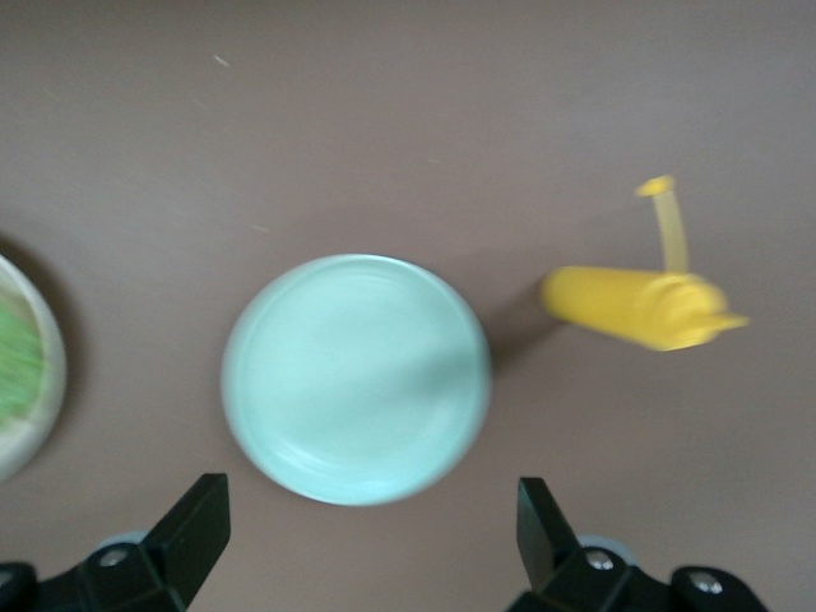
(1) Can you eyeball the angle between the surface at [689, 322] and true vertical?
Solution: 76°
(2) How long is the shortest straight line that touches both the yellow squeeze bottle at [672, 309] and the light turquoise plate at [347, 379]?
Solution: 5.6cm
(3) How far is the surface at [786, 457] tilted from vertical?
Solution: 90°
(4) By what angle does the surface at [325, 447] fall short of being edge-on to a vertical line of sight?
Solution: 83°
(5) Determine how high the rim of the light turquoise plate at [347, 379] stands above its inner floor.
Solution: 1.7cm
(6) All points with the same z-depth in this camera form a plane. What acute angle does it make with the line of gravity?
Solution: 78°
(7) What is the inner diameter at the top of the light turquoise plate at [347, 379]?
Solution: 18.7cm
